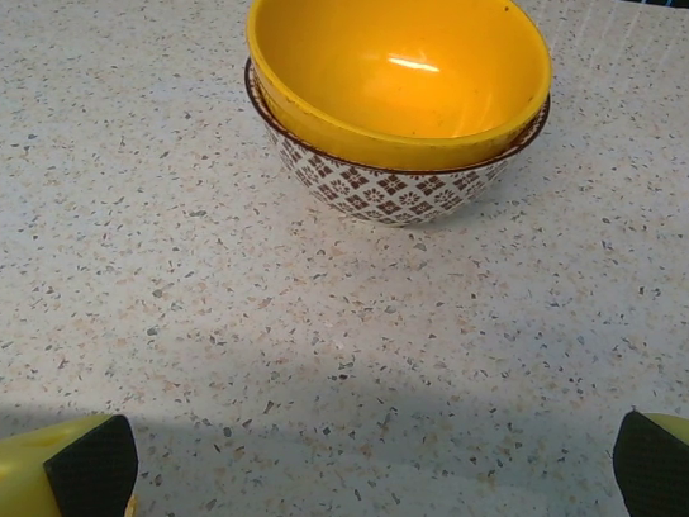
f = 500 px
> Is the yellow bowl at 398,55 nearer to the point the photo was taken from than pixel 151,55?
yes
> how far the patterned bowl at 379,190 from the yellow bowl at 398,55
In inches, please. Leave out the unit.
3.4
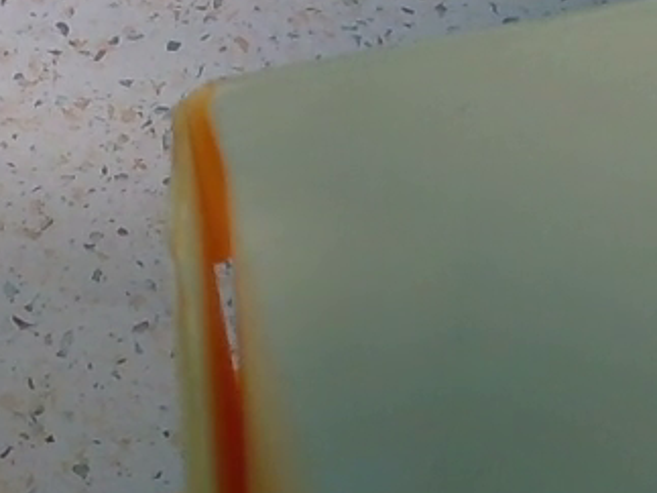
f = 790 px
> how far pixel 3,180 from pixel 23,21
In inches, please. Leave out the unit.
1.6
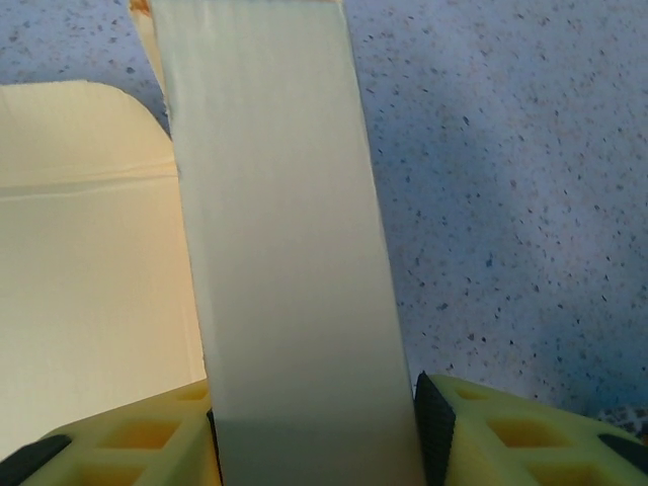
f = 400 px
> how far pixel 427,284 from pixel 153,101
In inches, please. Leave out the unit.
5.9
